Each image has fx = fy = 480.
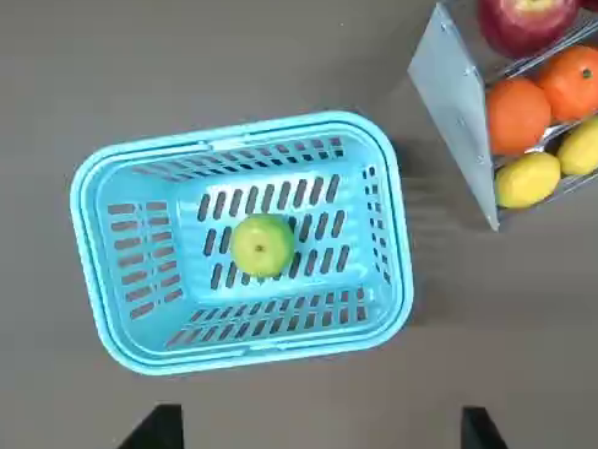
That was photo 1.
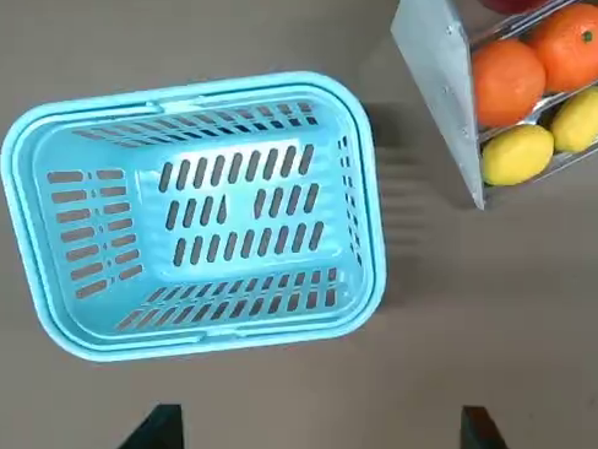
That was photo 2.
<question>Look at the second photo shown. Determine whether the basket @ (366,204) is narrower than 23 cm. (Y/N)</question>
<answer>N</answer>
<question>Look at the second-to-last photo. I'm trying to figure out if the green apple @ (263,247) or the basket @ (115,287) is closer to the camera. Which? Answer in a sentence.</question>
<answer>The basket is the nearer one.</answer>
